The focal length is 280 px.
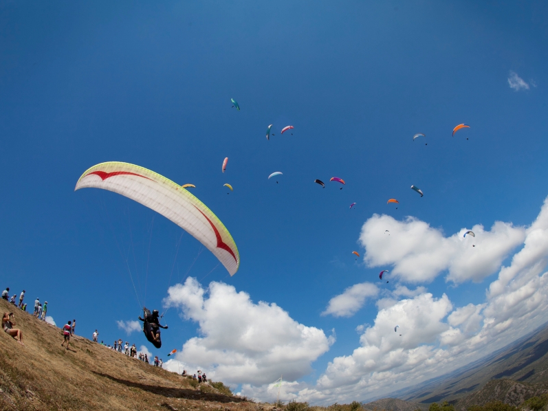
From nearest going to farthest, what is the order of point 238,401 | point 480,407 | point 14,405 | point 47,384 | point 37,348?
1. point 14,405
2. point 47,384
3. point 37,348
4. point 238,401
5. point 480,407

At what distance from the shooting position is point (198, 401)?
17946 millimetres

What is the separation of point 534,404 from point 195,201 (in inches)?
1692

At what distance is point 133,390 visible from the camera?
54.3 feet

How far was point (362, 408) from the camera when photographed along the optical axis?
19777 millimetres

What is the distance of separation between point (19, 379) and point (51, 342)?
1143 centimetres

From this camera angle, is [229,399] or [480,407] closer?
[229,399]

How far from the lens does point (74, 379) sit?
535 inches

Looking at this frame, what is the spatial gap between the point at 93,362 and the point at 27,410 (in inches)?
494

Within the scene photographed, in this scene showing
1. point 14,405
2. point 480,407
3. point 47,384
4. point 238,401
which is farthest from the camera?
point 480,407

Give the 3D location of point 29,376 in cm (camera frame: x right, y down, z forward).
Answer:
(-862, 606, 1094)

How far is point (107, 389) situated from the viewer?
14.6m

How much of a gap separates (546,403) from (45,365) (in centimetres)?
4299

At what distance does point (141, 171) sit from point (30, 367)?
10034 millimetres

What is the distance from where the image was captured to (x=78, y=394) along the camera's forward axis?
1186 cm

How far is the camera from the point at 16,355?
12.3 m

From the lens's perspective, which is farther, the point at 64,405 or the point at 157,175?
the point at 157,175

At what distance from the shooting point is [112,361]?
2284cm

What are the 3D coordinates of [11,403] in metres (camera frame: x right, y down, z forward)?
(-7.56, 5.72, 8.97)

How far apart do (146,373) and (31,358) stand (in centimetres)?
1206

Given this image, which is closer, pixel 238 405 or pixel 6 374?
pixel 6 374

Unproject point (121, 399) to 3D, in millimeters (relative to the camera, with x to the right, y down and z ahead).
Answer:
(-6949, 8945, 13886)

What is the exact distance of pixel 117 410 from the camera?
12.1 m
